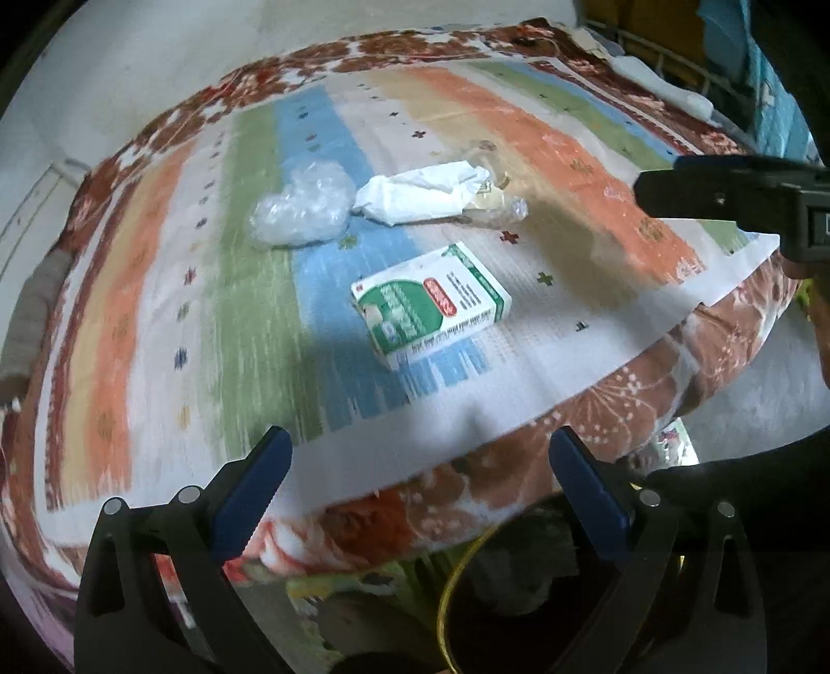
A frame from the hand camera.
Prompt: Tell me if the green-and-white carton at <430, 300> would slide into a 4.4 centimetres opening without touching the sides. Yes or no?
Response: no

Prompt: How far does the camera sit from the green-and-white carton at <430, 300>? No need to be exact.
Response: 22 centimetres

